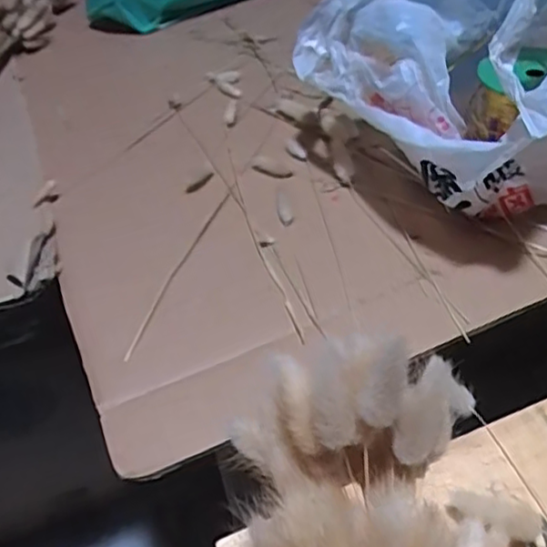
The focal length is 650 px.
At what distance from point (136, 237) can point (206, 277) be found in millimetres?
82

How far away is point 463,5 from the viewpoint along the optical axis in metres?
0.573

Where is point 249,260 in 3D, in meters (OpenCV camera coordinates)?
(-0.019, -0.011, 0.541)

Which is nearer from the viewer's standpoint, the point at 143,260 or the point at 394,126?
the point at 394,126

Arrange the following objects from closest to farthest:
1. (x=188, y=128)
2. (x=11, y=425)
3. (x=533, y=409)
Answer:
(x=533, y=409) < (x=188, y=128) < (x=11, y=425)

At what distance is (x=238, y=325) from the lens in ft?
1.617

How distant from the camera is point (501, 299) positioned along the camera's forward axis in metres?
0.486

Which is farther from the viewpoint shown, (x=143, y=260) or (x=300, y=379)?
(x=143, y=260)

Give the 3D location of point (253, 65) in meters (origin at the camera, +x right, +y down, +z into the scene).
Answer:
(-0.024, -0.251, 0.779)

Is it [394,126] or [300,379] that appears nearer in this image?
[300,379]

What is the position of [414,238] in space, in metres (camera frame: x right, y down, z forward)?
(0.119, -0.030, 0.543)

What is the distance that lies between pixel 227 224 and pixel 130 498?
57.5 centimetres

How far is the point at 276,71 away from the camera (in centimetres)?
75.0

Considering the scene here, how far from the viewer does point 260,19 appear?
83.8cm

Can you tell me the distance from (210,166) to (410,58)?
22.5 centimetres

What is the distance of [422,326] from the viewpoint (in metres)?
0.470

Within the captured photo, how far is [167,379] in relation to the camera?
46.7 centimetres

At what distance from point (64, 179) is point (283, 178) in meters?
0.207

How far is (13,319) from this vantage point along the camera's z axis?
70.5 centimetres

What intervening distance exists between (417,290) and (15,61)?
57.7 cm

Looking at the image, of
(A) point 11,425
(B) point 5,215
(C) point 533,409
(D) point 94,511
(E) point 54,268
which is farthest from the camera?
(D) point 94,511

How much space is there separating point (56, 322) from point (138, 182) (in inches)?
7.64

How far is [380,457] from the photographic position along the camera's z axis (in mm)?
259
